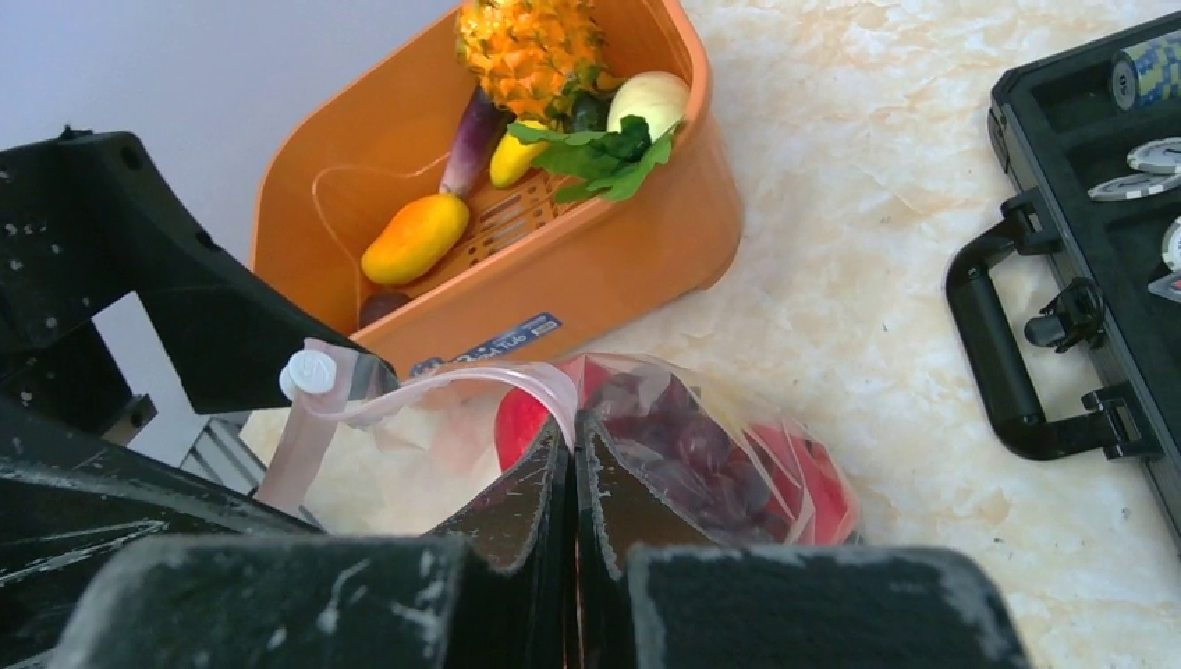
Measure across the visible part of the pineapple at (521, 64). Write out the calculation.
Actual size ≈ 10.0 cm
Edge pixels: (465, 64), (605, 64)
Size in pixels = 605 − 465 = 140 px
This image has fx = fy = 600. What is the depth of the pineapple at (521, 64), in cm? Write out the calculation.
Distance = focal length × actual size ÷ size in pixels = 600 × 10.0 ÷ 140 = 42.9 cm
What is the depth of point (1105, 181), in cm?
34.2
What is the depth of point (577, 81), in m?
0.43
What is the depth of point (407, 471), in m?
0.55
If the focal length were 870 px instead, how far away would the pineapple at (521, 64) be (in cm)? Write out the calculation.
Distance = focal length × actual size ÷ size in pixels = 870 × 10.0 ÷ 140 = 62.1 cm
